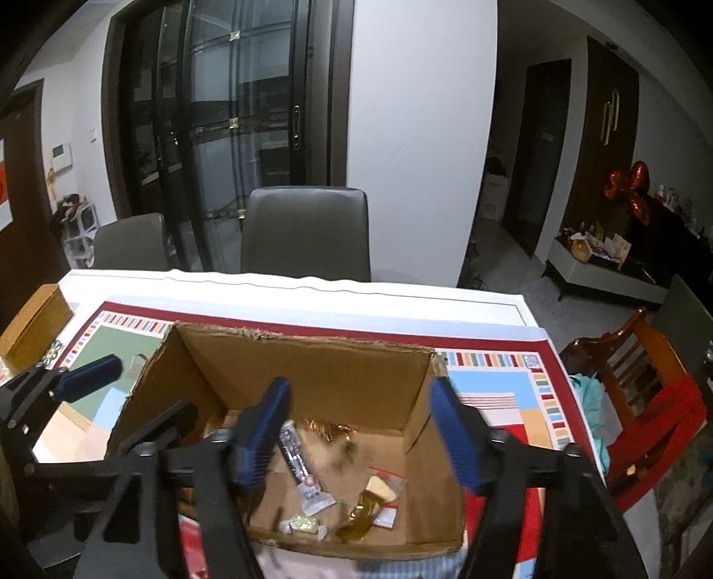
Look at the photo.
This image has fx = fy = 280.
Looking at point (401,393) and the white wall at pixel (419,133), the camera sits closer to point (401,393).
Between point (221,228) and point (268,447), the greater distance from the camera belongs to point (221,228).
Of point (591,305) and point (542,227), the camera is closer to point (591,305).
